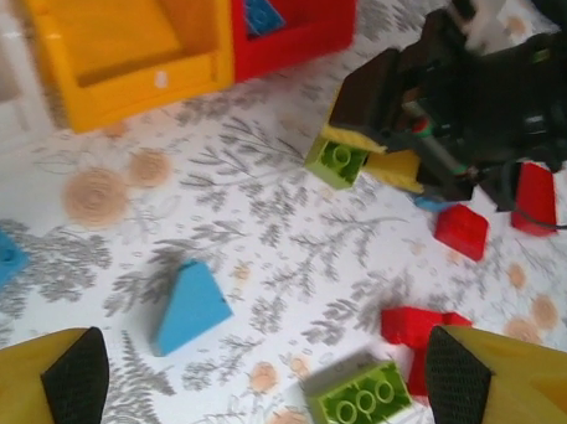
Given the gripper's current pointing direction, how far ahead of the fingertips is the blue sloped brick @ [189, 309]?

15.2 cm.

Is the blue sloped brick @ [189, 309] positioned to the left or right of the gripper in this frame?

Left.

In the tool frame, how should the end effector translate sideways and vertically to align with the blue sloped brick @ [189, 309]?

Left by 4.3 cm; down by 12.5 cm.

